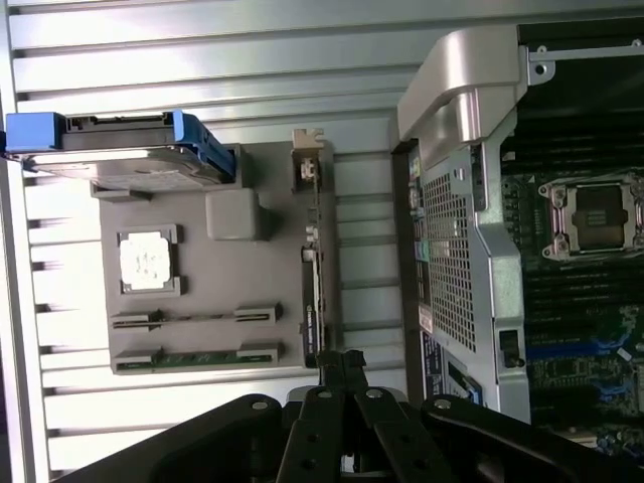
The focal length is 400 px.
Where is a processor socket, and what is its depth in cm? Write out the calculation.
Location: (596, 211)
Edges: (590, 179), (595, 259)
Apparent span = √((595 - 590)² + (259 - 179)²) = 80 px
Actual span ≈ 7.2 cm
Depth = focal length × actual span / apparent span = 400 × 7.2 / 80 = 36.0 cm
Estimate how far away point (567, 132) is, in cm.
35.1
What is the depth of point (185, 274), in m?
0.361
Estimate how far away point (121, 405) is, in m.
0.374
